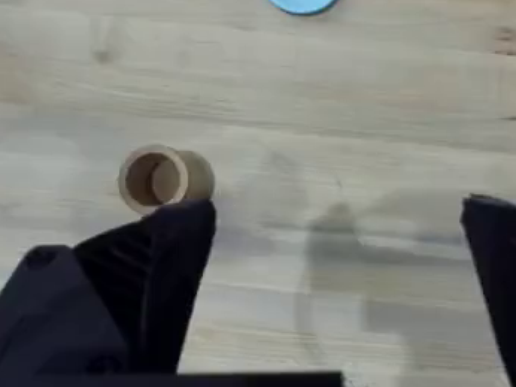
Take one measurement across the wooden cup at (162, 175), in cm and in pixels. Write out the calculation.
True size ≈ 7.6 cm
Endpoints: (118, 187), (207, 164)
Apparent size = √((207 - 118)² + (187 - 164)²) = 92 px
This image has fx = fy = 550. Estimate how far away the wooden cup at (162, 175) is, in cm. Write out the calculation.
Depth = focal length × true size / apparent size = 550 × 7.6 / 92 = 45.4 cm
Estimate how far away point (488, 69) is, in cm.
50.7
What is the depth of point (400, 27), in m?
0.51
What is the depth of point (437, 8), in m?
0.51
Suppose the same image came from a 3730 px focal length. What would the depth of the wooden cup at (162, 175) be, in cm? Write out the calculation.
Depth = focal length × true size / apparent size = 3730 × 7.6 / 92 = 308.1 cm
